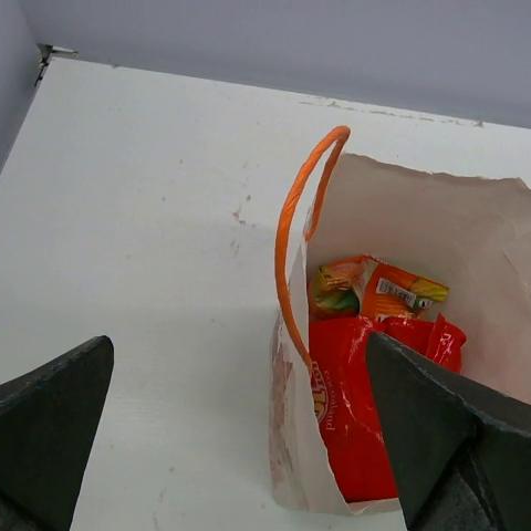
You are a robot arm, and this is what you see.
Question: Is the gripper going to be short of the bag seen at (528, 303) even after moving 7 inches in the direction it points?
Answer: No

Question: The bag seen at (528, 303), left of the hand or right of it? Answer in a sentence.
Answer: I'd say right.

